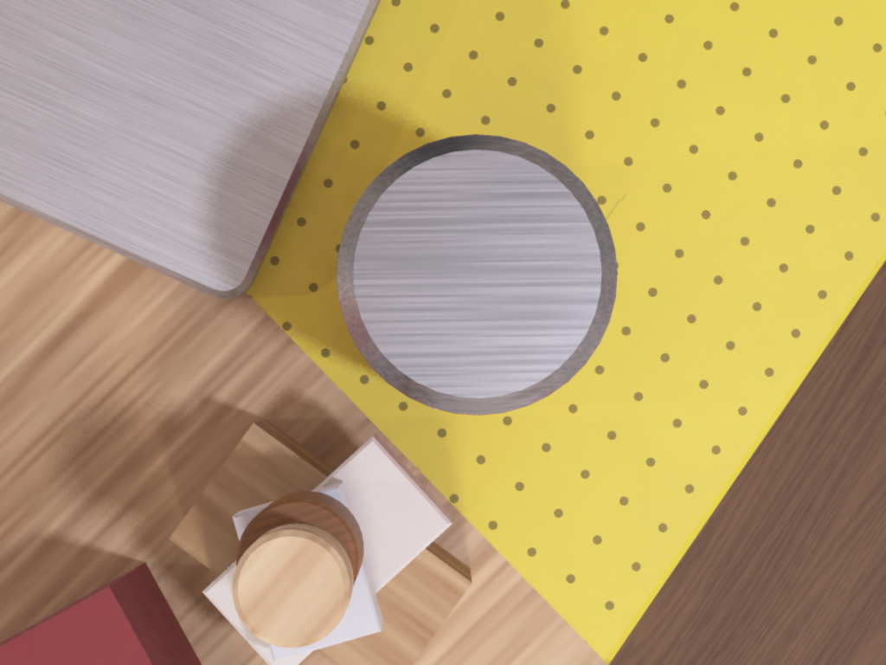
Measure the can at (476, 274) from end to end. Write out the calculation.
Real size ≈ 6.5 cm
Edge pixels: (380, 376), (573, 173)
Size in pixels = sqrt((573 - 380)^2 + (376 - 173)^2) = 280 px
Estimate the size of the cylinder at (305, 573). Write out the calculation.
Real size ≈ 2.8 cm
Edge pixels: (250, 629), (338, 541)
Size in pixels = sqrt((338 - 250)^2 + (629 - 541)^2) = 124 px
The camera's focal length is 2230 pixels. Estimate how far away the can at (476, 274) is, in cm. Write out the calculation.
Distance from the camera = focal length * real size / size in pixels = 2230 * 6.5 / 280 = 51.8 cm
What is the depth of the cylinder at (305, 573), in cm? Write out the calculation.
Distance from the camera = focal length * real size / size in pixels = 2230 * 2.8 / 124 = 50.4 cm
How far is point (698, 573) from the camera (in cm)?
133.5
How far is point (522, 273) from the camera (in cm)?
52.1
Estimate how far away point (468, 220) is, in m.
0.52
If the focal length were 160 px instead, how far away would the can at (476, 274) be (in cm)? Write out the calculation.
Distance from the camera = focal length * real size / size in pixels = 160 * 6.5 / 280 = 3.7 cm
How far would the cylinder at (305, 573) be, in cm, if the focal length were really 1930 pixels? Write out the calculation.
Distance from the camera = focal length * real size / size in pixels = 1930 * 2.8 / 124 = 43.6 cm
